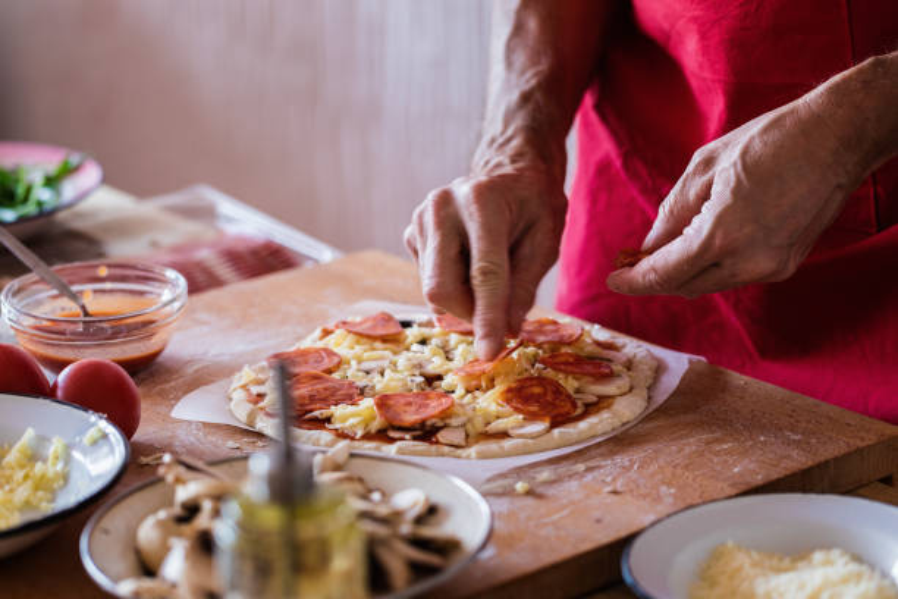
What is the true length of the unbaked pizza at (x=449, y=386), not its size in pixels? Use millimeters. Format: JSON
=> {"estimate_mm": 286}
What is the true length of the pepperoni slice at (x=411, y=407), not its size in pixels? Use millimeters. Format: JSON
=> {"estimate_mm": 52}
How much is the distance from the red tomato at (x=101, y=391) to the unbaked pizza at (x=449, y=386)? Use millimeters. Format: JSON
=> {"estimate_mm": 237}
